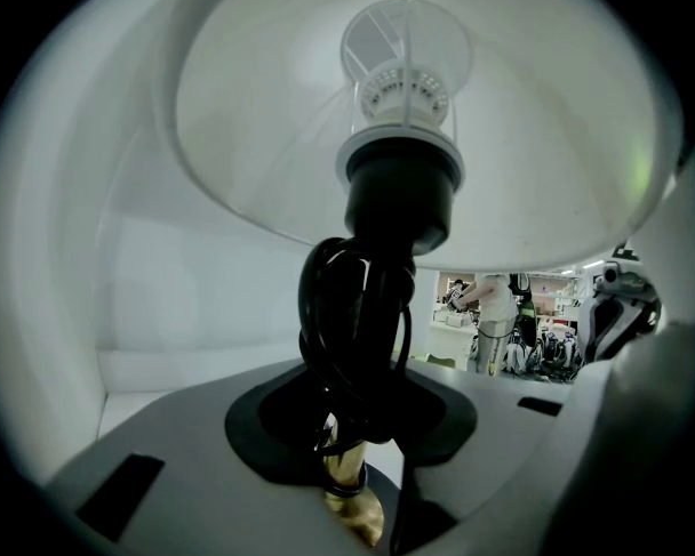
The distance between the lens and the spot at pixel (204, 252) is 24.7 cm.
Of the two, the spot at pixel (279, 360) and the spot at pixel (437, 355), the one nearest the camera is the spot at pixel (279, 360).
The camera sees the spot at pixel (217, 375) at a depth of 24.1 cm.
The spot at pixel (250, 311) appears at a camera distance of 31.9 cm.
The distance separating the spot at pixel (247, 278) and the spot at pixel (217, 375) is roughly 19.0 cm.
